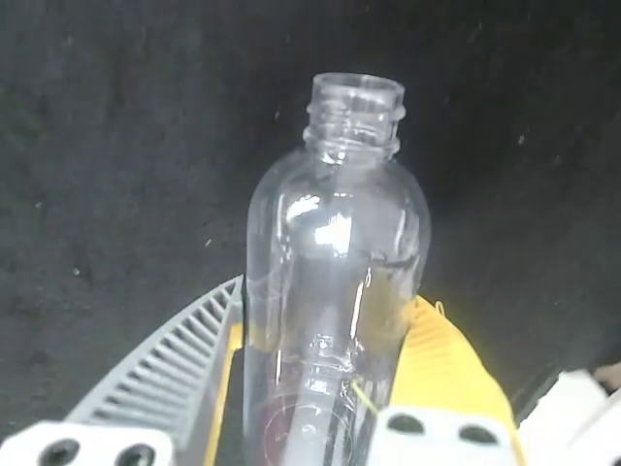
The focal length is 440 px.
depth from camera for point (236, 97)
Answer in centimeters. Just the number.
12.7

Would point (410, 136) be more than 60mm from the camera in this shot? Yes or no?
yes

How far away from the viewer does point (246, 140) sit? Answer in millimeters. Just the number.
132

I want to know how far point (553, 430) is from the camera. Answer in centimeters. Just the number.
19.2

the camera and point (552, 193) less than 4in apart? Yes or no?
no

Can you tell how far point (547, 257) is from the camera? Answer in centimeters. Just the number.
15.7

